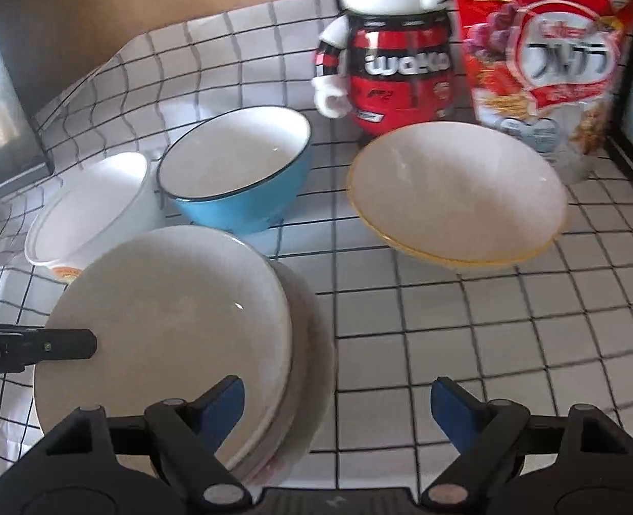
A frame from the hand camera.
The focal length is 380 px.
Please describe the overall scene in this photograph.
Several bowls and a stack of pale dishes rest on a white surface patterned with a dark grid. Behind them stand a red and black container with white parts and a shiny, mostly red food bag. The dark jaws of a gripper with blue pads extend into view from the bottom edge.
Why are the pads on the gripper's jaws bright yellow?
They are blue, not yellow.
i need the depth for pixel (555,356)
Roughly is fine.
22cm
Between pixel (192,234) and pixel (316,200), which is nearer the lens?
pixel (192,234)
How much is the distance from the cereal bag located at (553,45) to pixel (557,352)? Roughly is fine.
25cm
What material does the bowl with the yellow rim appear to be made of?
It appears to be made of glazed ceramic.
